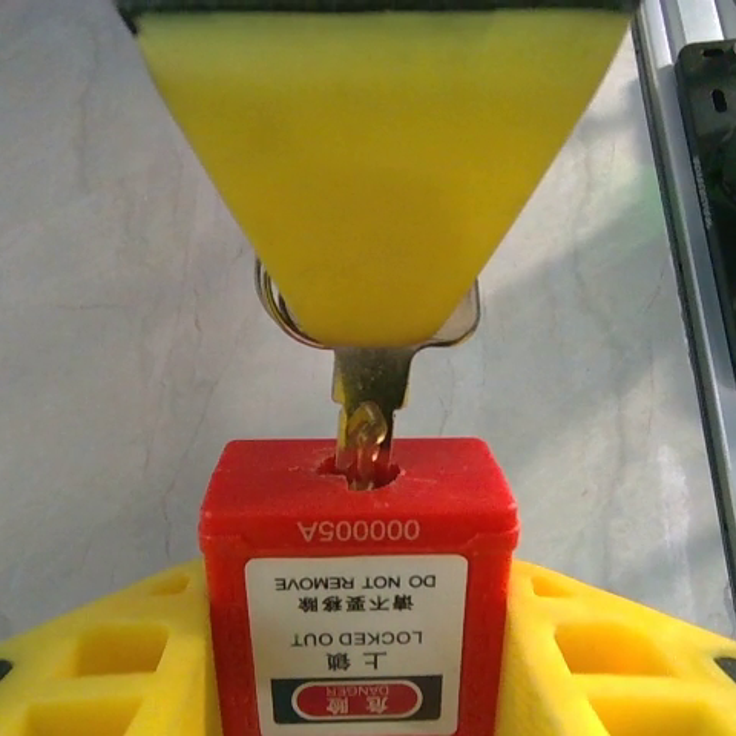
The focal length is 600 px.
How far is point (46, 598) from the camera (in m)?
0.279
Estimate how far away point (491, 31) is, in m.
0.041
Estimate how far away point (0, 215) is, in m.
0.380
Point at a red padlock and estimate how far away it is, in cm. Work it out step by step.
Position in the image: (356, 601)
Edge pixels: (209, 587), (506, 587)
Span in the image = 506 − 209 = 297 px
Actual span ≈ 3.5 cm
Depth = focal length × actual span ÷ span in the image = 600 × 3.5 ÷ 297 = 7.1 cm
